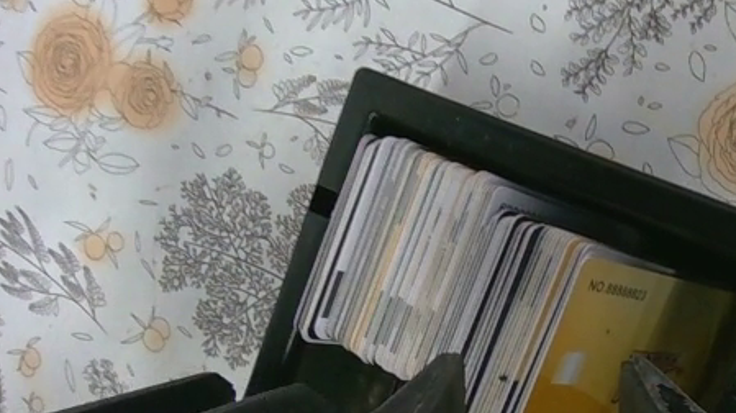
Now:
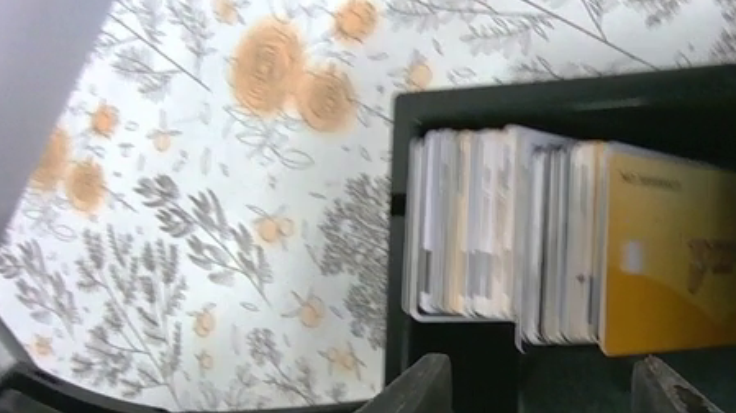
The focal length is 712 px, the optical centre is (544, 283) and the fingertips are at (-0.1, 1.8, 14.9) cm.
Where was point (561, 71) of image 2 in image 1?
[407, 42]
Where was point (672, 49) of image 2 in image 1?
[526, 12]
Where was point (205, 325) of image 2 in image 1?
[31, 363]
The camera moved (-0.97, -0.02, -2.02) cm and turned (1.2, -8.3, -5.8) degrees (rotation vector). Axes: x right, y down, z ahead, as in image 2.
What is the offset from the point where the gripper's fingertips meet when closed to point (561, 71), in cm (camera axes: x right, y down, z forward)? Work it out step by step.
Match in image 1: (407, 42)
Lens distortion: small
With the camera's turn undone = (407, 42) rotated by (-1.2, 8.3, 5.8) degrees = (536, 55)
Disparity in x = 536 - 561 = -25 px
Pixels from centre = 536 - 544 = -8 px
Depth = (focal length * move right - pixels from centre * move ahead) / disparity = (712 * (-0.97) - (-8) * (-2.02)) / (-25) = (-690.64 - 16.16) / (-25) = -706.8 / (-25) = 28.3 cm
Right of the camera = (x - centre x) * depth / focal length = (561 - 544) * 28.3 / 712 = 0.7 cm
Down from the camera = (y - centre y) * depth / focal length = (71 - 283) * 28.3 / 712 = -8.4 cm
From the fingertips = (right, down, depth) - fingertips = (0.7, -8.4, 28.3) - (-0.1, 1.8, 14.9) = (0.8, -10.2, 13.4) cm
Would the fingertips close on that exact spot? no
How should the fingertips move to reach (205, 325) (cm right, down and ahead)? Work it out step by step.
Match in image 1: (31, 363)
Lens distortion: small, but the shift is too small to rely on once the turn is undone
Depth ≈ 35.2 cm
Right of the camera = (x - centre x) * depth / focal length = (205 - 544) * 35.2 / 712 = -16.8 cm
Down from the camera = (y - centre y) * depth / focal length = (325 - 283) * 35.2 / 712 = 2.1 cm
From the fingertips = (right, down, depth) - fingertips = (-16.8, 2.1, 35.2) - (-0.1, 1.8, 14.9) = (-16.7, 0.3, 20.3) cm
Would the fingertips close on that exact spot? no
